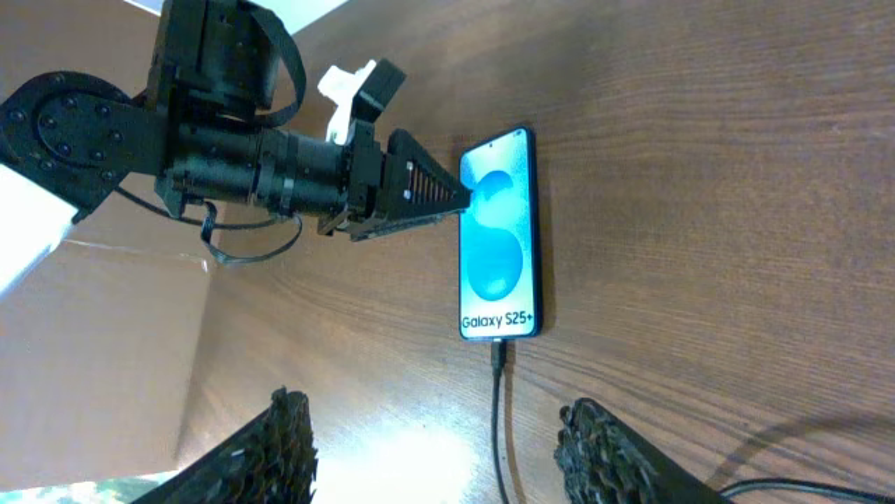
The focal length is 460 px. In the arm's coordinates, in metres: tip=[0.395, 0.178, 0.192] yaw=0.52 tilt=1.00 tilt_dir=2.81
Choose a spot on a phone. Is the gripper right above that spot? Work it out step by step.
Phone: at (498, 221)
Where the gripper would land: (726, 391)
Gap right in the picture ~ -0.139 m
Gap up in the picture ~ 0.121 m
Picture right, in the arm's axes = (cos(yaw), sin(yaw)) = (cos(0.52), sin(0.52)) = (0.868, 0.497)
Picture up, in the arm's axes = (-sin(yaw), cos(yaw)) = (-0.497, 0.868)
Move = gap right * picture right + gap up * picture up = -0.139 * (0.868, 0.497) + 0.121 * (-0.497, 0.868) = (-0.181, 0.036) m
Target = tip + move = (0.395, 0.178) + (-0.181, 0.036) = (0.214, 0.214) m
Distance to move = sqrt((-0.181)**2 + 0.036**2) = 0.185 m
Lined up (within 0.02 m)? 0.185 >= 0.02, so no
